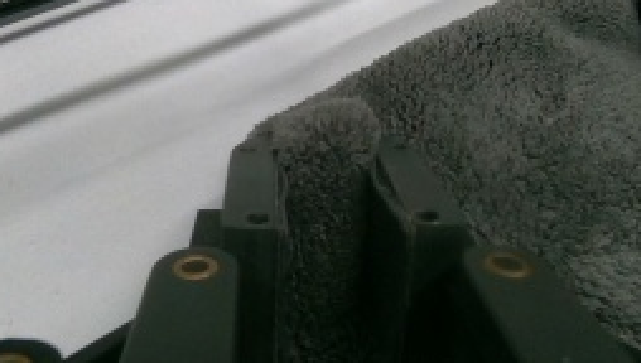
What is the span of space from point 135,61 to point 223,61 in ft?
0.065

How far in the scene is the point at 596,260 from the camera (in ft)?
0.329

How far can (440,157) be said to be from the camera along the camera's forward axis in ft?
0.331

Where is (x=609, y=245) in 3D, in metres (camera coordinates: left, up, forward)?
(-0.050, -0.011, 0.102)

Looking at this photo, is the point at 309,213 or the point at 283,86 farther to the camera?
the point at 283,86

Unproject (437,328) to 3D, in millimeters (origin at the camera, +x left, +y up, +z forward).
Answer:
(-15, -20, 76)

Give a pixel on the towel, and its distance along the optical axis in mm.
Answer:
[548, 152], 105 mm

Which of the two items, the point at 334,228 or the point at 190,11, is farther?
the point at 190,11

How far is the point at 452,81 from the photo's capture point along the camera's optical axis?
105 millimetres

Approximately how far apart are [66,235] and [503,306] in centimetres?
7.6

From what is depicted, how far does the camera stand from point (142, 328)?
2.22 inches

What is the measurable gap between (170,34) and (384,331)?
0.080 meters

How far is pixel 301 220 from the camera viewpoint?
8.7 cm

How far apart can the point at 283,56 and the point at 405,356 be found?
0.250ft

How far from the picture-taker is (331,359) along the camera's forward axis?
0.083 m

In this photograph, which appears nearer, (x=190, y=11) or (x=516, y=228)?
(x=516, y=228)

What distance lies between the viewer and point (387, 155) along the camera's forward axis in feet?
0.302

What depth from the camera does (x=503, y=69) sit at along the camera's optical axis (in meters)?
0.108
